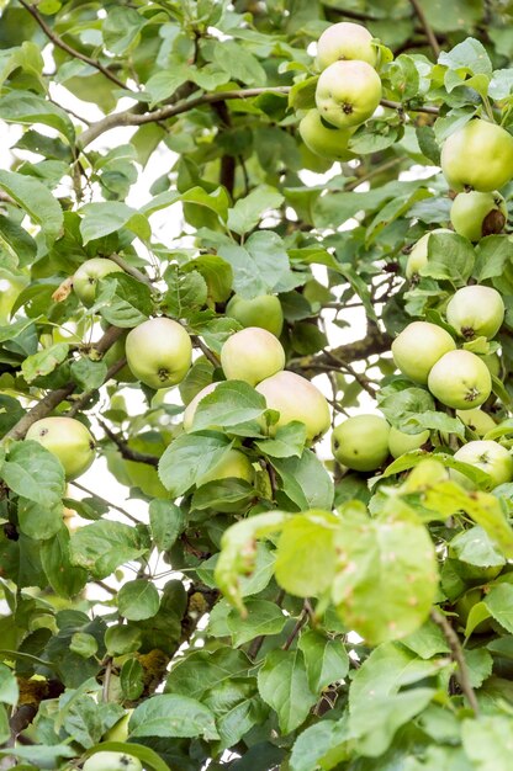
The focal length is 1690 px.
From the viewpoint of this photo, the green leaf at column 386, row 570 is 40.5 in away.
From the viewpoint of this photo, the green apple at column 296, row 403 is 58.5 in away.
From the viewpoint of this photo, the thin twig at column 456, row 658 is 46.0 in away.
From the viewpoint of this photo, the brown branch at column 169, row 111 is 75.6 in away.
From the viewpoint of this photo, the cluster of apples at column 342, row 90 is 62.8 in away.
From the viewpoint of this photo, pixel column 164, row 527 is 59.4 in away.
